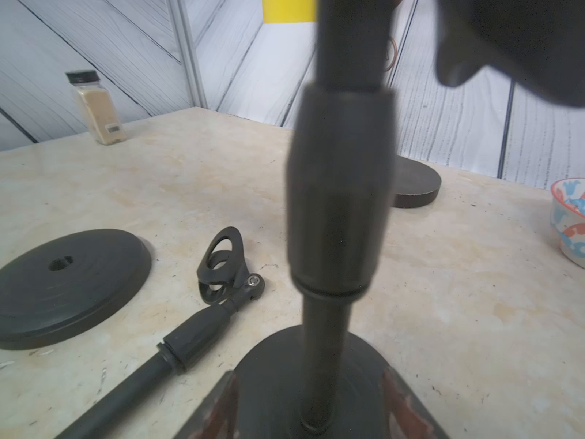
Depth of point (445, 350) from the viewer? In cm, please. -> 16.0 centimeters
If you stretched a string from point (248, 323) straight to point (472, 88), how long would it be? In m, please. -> 0.464 meters
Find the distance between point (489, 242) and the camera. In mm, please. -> 245 millimeters
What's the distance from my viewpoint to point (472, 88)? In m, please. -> 0.383 meters
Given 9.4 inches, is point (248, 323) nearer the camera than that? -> yes
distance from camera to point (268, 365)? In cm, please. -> 14.5 centimeters
